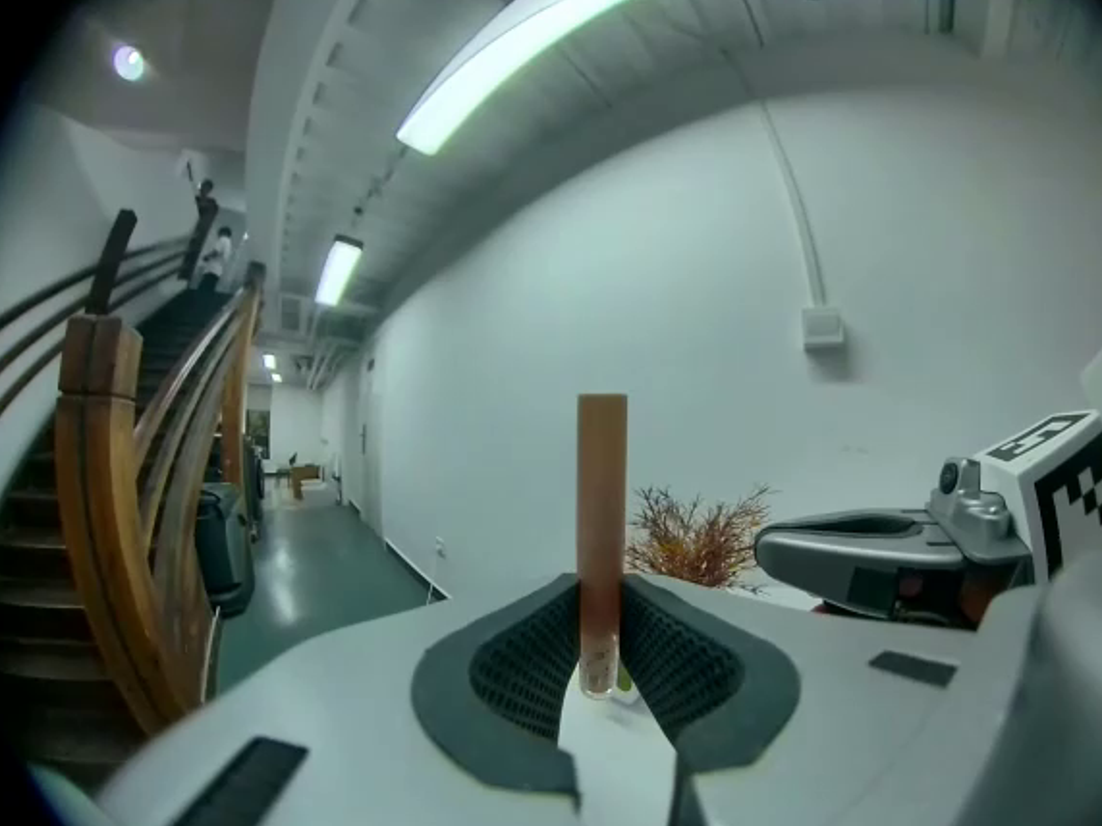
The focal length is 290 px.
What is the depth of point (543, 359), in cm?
106.2
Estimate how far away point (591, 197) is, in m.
0.95
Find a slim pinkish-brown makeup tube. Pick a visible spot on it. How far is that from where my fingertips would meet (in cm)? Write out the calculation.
Where the fingertips would meet: at (615, 567), depth ≈ 11.0 cm
Slim pinkish-brown makeup tube: at (605, 504), depth ≈ 9.7 cm
Forward = object depth - fingertip depth = 9.7 - 11.0 = -1.3 cm
Right of the fingertips ≈ -0.5 cm
Down from the fingertips ≈ -2.9 cm
Straight-line distance = √(forward² + right² + down²) = √((-1.3)² + (-0.5)² + (-2.9)²) = 3.2 cm
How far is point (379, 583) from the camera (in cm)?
167.3
